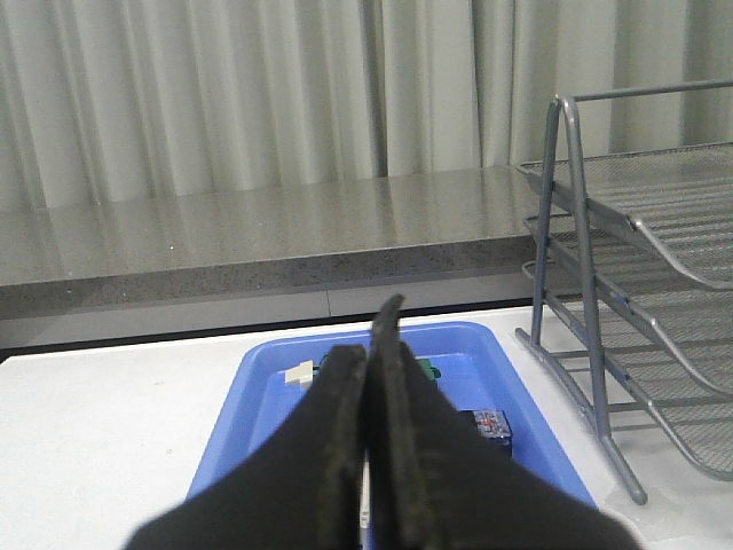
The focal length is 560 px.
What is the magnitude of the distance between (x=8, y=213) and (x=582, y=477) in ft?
4.154

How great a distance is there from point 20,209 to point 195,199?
396mm

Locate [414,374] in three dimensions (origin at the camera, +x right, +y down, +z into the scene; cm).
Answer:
(0.8, 2.2, 10.0)

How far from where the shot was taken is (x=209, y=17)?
117.3cm

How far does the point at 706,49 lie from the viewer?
1.201 metres

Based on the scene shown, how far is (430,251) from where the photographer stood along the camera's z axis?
69.9cm

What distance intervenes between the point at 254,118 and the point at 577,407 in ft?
3.186

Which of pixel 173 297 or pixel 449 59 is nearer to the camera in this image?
pixel 173 297

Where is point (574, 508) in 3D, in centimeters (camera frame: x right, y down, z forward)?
(2.4, 3.0, 6.5)

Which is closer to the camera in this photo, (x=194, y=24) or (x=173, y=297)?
(x=173, y=297)

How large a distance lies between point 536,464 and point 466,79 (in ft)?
3.103

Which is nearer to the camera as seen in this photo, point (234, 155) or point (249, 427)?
point (249, 427)

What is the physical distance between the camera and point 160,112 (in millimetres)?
1221

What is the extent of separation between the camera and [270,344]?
0.610 meters

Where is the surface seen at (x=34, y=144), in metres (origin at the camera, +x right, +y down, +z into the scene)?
(-0.699, -0.220, 1.193)

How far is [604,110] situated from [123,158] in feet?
3.489

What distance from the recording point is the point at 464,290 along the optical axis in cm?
72.1

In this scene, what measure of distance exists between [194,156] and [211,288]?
640 millimetres

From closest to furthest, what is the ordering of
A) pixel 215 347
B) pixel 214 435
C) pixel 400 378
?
pixel 400 378 < pixel 214 435 < pixel 215 347

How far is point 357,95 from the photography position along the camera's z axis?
122.1 centimetres

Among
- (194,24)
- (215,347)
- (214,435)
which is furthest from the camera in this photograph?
(194,24)

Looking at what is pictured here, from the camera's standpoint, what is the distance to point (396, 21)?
1.170m

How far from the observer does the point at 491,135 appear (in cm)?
124.4
